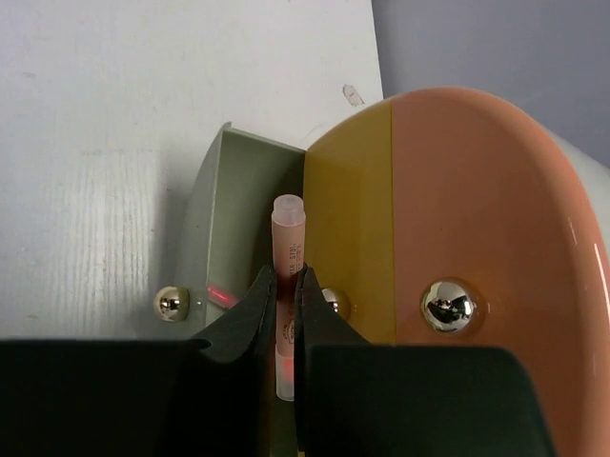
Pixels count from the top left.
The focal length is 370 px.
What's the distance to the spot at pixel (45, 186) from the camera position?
Somewhere near 10.0 in.
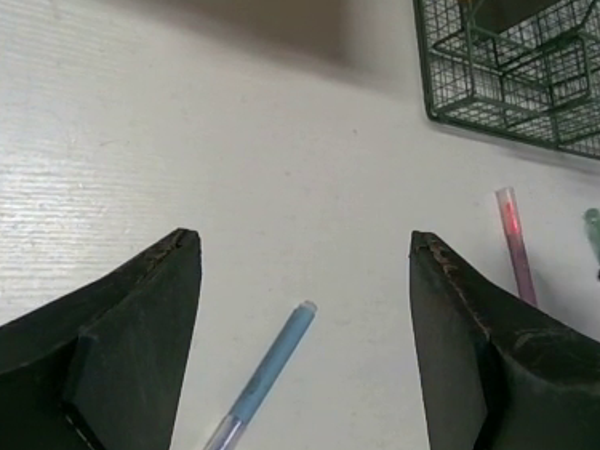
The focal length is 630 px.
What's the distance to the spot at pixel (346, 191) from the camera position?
Somewhere near 16.9 in.
